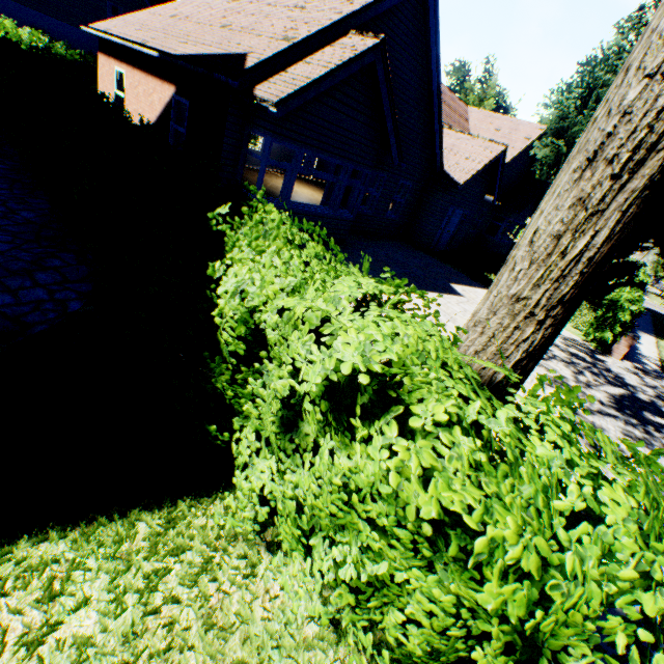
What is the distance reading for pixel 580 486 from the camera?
188 cm

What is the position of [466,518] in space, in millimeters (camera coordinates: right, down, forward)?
(499, 691, 1232)

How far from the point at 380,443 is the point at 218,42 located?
37.6 feet

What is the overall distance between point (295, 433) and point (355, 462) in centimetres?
61

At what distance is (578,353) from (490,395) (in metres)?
10.8

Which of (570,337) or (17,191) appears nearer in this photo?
(17,191)

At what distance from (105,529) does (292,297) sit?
2327mm

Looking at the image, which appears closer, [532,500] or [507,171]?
[532,500]

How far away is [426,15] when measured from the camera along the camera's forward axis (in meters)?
10.0

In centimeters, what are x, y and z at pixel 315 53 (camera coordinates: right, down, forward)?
(-39, -679, 809)

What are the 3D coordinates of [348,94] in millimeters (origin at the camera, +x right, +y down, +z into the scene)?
(425, -6259, 8766)

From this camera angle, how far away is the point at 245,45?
27.3ft

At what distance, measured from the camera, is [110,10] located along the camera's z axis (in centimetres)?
3322

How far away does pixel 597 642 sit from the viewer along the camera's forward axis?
123 cm

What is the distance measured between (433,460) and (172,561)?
91.5 inches

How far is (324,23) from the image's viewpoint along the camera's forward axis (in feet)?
26.9

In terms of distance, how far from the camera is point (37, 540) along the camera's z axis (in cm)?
234

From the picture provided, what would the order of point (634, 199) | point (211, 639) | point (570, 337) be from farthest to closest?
point (570, 337)
point (211, 639)
point (634, 199)

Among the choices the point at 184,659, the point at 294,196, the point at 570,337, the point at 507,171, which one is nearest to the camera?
the point at 184,659

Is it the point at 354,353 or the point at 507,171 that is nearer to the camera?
the point at 354,353

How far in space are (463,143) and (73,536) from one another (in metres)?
18.8

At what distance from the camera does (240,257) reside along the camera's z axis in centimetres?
237

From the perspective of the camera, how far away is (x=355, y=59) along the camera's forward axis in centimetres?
767
